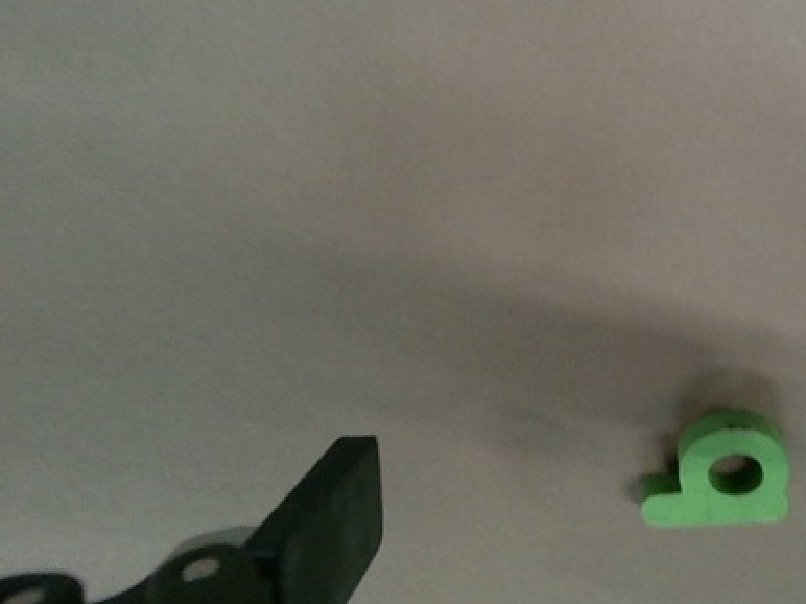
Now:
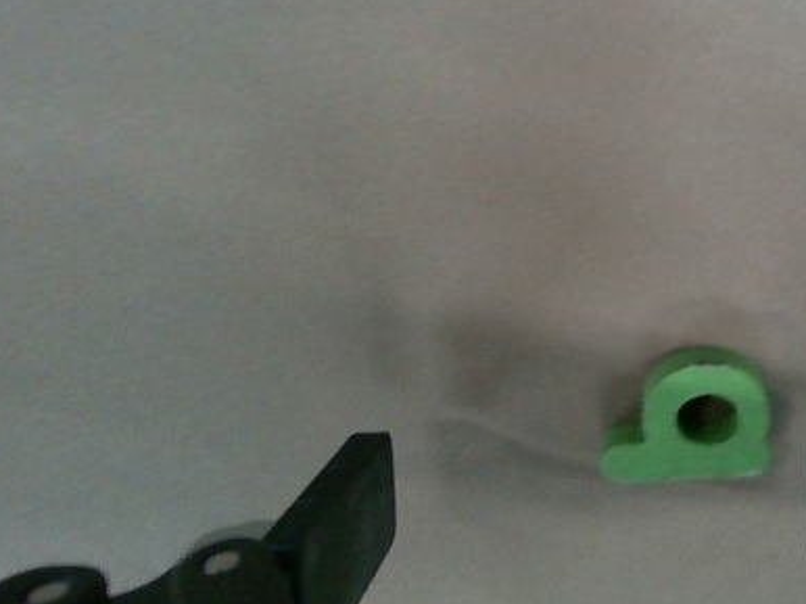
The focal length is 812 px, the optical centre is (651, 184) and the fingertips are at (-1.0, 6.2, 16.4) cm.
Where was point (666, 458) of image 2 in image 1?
[698, 506]
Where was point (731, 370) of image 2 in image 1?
[756, 433]
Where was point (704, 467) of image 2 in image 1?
[732, 514]
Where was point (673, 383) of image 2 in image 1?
[704, 444]
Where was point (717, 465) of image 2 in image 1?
[743, 512]
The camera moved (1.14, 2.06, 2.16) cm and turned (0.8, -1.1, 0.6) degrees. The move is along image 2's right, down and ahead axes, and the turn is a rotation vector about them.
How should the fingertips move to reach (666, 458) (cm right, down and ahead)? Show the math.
Same point in image 1: (698, 506)
Lens distortion: small
Without the rotation = (698, 506) rotated by (-0.8, 1.1, -0.6) degrees = (717, 519)
Shift in y = 519 - 458 = 61 px
Pixels from centre = 519 - 184 = 335 px
Depth = (focal length * move down - pixels from centre * move ahead) / shift = (812 * 2.06 - 335 * 2.16) / 61 = (1672.72 - 723.6) / 61 = 949.12 / 61 = 15.6 cm
Right of the camera = (x - centre x) * depth / focal length = (666 - 651) * 15.6 / 812 = 0.3 cm
Down from the camera = (y - centre y) * depth / focal length = (458 - 184) * 15.6 / 812 = 5.3 cm
From the fingertips = (right, down, depth) - fingertips = (0.3, 5.3, 15.6) - (-1.0, 6.2, 16.4) = (1.3, -0.9, -0.8) cm
Between the fingers? maybe
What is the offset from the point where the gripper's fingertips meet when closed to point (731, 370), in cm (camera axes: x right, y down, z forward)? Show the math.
Same point in image 1: (756, 433)
Lens distortion: small
Without the rotation = (756, 433) rotated by (-0.8, 1.1, -0.6) degrees = (775, 445)
Shift in y = 445 - 370 = 75 px
Pixels from centre = 445 - 184 = 261 px
Depth = (focal length * move down - pixels from centre * move ahead) / shift = (812 * 2.06 - 261 * 2.16) / 75 = (1672.72 - 563.76) / 75 = 1108.96 / 75 = 14.8 cm
Right of the camera = (x - centre x) * depth / focal length = (731 - 651) * 14.8 / 812 = 1.5 cm
Down from the camera = (y - centre y) * depth / focal length = (370 - 184) * 14.8 / 812 = 3.4 cm
From the fingertips = (right, down, depth) - fingertips = (1.5, 3.4, 14.8) - (-1.0, 6.2, 16.4) = (2.5, -2.8, -1.6) cm
Between the fingers? no
